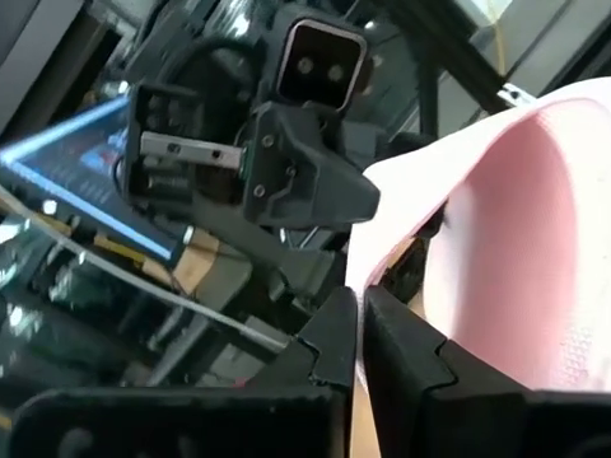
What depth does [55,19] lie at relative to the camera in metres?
2.605

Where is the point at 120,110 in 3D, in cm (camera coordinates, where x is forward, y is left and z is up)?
(110.0, 48.6, 31.3)

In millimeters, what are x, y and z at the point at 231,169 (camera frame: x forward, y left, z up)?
(210, 37, 30)

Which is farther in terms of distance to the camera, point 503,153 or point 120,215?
point 120,215

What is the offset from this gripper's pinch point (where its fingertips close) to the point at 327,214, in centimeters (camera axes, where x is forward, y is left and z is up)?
(6.3, 0.5, 2.6)

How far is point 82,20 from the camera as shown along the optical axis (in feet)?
8.891

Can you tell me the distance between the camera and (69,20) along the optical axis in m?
2.625

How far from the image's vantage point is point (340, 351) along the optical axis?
6.7 centimetres

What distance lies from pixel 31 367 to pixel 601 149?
149.22 inches

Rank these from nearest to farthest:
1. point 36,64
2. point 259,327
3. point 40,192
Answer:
point 40,192 → point 259,327 → point 36,64

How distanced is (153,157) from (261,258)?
0.397m

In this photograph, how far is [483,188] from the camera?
5.39 inches

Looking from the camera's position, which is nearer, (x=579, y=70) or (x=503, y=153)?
(x=503, y=153)

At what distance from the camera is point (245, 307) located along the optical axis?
94.5 cm

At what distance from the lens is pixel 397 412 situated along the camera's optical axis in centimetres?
7.0

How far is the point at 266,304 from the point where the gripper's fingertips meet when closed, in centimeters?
86.6

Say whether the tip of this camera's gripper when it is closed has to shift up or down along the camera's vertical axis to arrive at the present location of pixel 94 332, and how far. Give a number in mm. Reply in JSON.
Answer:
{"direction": "down", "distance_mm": 240}

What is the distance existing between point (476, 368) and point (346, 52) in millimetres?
198

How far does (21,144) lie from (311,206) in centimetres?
81.2

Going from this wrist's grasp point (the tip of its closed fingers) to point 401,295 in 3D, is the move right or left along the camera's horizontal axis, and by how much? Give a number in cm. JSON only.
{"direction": "right", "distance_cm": 13.2}

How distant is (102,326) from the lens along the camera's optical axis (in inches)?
41.56

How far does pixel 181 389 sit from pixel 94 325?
116.1 centimetres

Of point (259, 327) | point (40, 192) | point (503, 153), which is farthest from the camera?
point (259, 327)

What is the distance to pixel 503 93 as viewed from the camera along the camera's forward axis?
518 mm

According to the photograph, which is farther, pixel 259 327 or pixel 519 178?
pixel 259 327

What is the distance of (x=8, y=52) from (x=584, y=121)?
3255 mm

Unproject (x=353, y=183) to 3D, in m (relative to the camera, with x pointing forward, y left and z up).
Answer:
(0.159, -0.019, 0.017)
